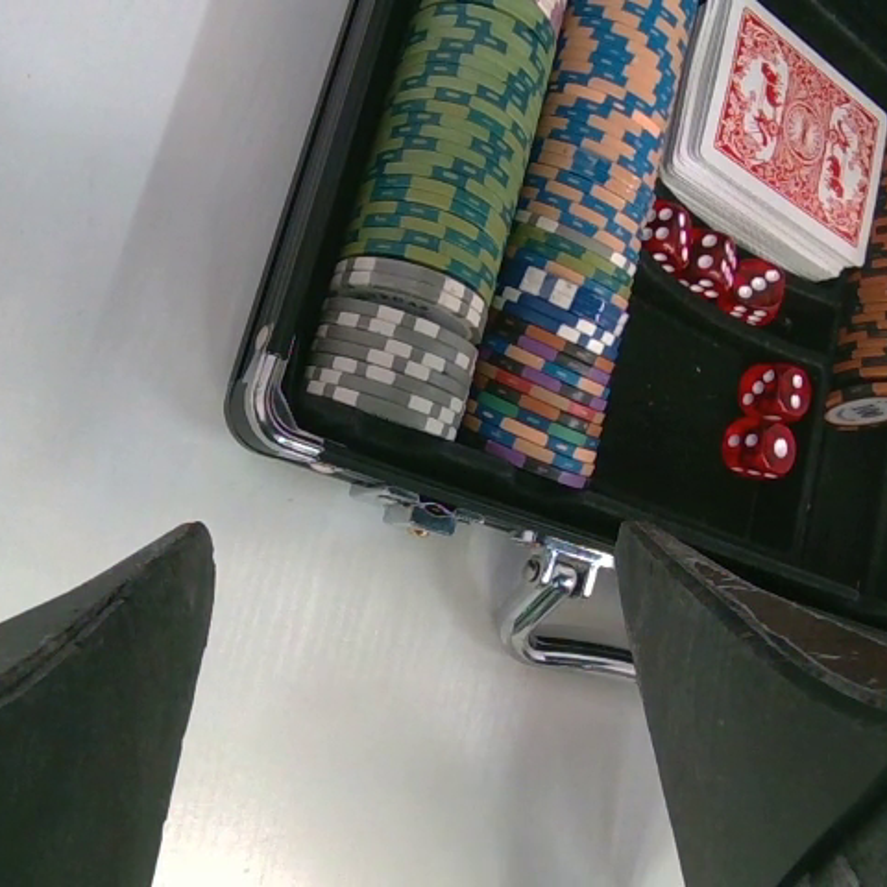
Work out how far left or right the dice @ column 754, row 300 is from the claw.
Looks like 0.112 m to the right.
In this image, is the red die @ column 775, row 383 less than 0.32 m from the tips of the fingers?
Yes
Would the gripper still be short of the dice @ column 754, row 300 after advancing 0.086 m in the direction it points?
Yes
